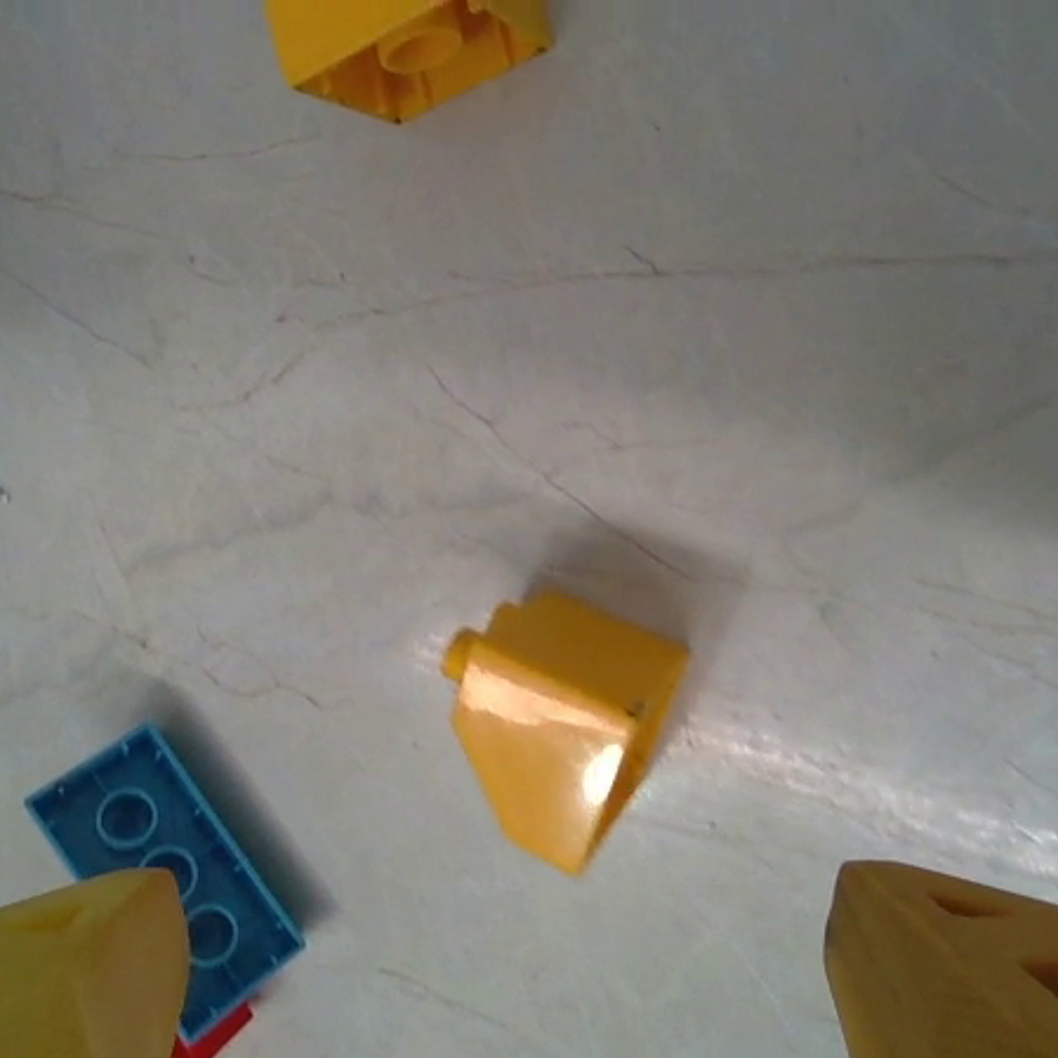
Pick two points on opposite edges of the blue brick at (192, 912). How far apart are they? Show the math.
Real size ~ 6.4 cm
Edges: (88, 759), (249, 997)
Size in pixels = sqrt((249 - 88)**2 + (997 - 759)**2) = 287 px
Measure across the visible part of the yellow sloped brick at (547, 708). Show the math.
Real size ~ 3.9 cm
Edges: (499, 820), (592, 606)
Size in pixels = sqrt((592 - 499)**2 + (820 - 606)**2) = 233 px
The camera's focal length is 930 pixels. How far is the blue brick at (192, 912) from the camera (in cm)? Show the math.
Depth = focal length * real size / size in pixels = 930 * 6.4 / 287 = 20.7 cm
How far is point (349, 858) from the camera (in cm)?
21.1
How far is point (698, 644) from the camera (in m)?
0.162
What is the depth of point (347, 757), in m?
0.204
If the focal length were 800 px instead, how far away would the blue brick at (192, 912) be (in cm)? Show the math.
Depth = focal length * real size / size in pixels = 800 * 6.4 / 287 = 17.8 cm
